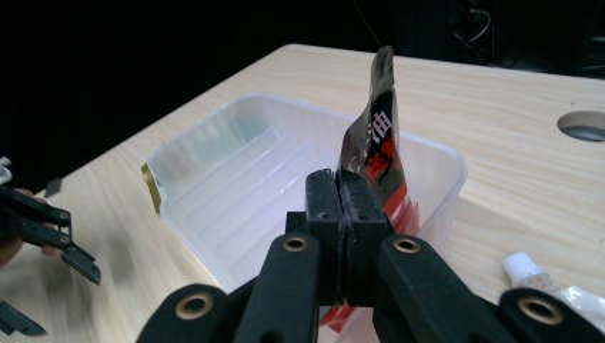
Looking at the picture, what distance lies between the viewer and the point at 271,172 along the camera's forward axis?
27.5 cm

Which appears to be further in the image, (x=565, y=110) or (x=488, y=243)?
(x=565, y=110)

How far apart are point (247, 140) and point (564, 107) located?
1.087ft

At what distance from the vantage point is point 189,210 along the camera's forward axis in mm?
261

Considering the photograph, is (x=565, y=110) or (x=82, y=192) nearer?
(x=565, y=110)

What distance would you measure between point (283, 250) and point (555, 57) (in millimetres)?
1857

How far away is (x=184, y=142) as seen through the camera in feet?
0.970

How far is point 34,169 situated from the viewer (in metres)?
0.923

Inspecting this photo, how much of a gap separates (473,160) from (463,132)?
4.7 cm

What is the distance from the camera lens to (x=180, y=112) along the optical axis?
561 mm

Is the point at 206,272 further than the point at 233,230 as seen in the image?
Yes

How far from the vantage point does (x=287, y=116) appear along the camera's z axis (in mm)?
292

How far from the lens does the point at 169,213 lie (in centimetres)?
27.5

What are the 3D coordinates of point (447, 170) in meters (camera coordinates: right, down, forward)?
(0.086, 0.000, 0.184)

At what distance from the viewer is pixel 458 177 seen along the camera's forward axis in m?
0.172

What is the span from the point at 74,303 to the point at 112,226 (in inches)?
3.72

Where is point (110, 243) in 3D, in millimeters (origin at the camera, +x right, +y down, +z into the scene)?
(-215, 81, 346)

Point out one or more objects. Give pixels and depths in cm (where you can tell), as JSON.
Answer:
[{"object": "pale pouch", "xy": [564, 296]}, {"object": "packet", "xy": [380, 132], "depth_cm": 10.3}, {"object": "container", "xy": [214, 162]}]
